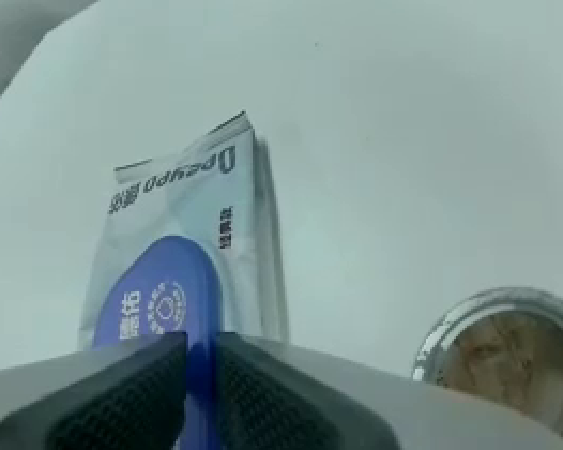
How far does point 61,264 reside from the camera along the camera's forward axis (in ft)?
0.673

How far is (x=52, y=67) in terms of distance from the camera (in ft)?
1.358

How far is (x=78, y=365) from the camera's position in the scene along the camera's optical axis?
7.4cm

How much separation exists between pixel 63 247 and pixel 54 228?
0.029 metres

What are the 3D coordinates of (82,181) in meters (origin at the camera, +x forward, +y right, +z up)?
(0.239, -0.169, 0.034)

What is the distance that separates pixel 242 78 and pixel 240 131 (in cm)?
7.7

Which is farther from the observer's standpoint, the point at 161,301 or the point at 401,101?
the point at 401,101

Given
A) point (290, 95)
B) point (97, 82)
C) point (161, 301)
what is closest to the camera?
point (161, 301)

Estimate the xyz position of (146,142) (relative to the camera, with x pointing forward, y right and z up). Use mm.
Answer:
(227, -103, 63)

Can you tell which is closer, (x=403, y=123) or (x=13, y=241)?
(x=403, y=123)

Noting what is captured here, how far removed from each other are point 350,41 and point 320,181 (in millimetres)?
106

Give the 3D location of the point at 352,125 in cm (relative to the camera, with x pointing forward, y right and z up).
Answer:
(17.0, 3.9, 5.2)

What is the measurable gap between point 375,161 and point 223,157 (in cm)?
7.4

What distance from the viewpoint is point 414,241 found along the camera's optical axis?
0.449ft

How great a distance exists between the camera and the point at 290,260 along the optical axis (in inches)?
6.00

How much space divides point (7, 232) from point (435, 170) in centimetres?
36.2

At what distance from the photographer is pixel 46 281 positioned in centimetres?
20.3

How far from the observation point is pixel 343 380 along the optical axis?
0.087 meters

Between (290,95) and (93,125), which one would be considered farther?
(93,125)

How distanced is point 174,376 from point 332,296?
7.4 centimetres

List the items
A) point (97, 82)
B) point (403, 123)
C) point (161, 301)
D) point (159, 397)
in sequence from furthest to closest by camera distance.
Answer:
point (97, 82)
point (403, 123)
point (161, 301)
point (159, 397)

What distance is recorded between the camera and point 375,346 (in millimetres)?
126

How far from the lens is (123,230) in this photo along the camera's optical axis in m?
0.175
